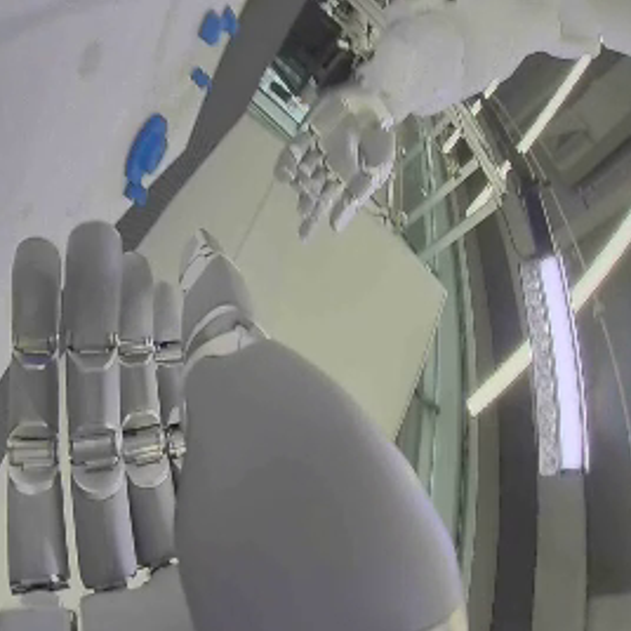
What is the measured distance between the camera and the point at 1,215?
12.6 cm

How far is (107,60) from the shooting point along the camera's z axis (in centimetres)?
15.9

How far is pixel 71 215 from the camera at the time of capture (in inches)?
8.75

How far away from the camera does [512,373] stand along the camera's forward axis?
6.575 ft

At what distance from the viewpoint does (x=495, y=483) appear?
1897 millimetres

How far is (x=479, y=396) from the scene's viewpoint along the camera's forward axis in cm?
212.0

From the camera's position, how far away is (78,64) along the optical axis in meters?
0.134

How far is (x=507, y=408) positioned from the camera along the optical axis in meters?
2.061

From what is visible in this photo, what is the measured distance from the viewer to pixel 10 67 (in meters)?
0.084
